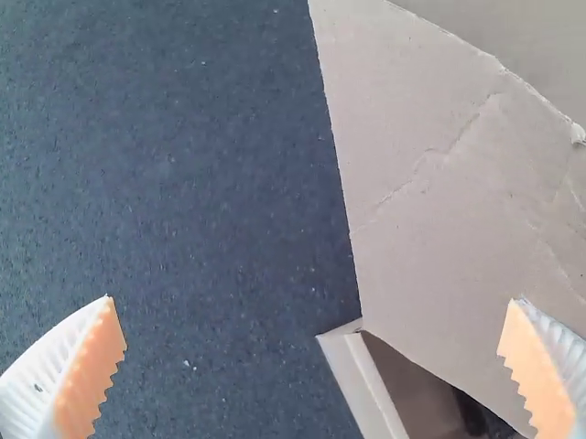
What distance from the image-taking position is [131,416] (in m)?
0.24

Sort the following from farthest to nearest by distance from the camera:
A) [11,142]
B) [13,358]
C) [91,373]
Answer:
[11,142]
[13,358]
[91,373]

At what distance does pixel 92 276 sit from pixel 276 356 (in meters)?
0.11

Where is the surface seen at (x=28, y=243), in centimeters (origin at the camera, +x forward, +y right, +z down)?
(25.0, -16.7, 0.9)

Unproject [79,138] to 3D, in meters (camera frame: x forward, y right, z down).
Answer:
(0.268, -0.142, -0.054)

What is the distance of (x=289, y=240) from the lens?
0.27m

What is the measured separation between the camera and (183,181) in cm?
27.1

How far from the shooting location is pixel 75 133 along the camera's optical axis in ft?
0.88

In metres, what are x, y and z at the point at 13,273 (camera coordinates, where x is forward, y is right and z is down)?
(0.244, -0.177, 0.026)

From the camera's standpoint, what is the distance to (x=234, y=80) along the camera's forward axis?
290mm

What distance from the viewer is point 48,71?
27.6 cm

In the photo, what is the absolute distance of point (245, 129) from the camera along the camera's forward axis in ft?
0.93

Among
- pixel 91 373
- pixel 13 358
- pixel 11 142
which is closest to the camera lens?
pixel 91 373

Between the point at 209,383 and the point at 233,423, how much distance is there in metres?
0.03

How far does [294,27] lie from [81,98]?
144mm

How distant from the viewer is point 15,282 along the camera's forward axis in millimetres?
243

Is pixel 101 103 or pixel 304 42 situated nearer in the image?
pixel 101 103

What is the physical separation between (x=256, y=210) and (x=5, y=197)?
6.28 inches

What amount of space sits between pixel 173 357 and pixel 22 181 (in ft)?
0.47

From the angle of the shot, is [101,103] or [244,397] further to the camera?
[101,103]

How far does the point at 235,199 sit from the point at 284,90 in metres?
0.07

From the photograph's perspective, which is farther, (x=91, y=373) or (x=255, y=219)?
(x=255, y=219)

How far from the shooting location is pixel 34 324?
9.44 inches
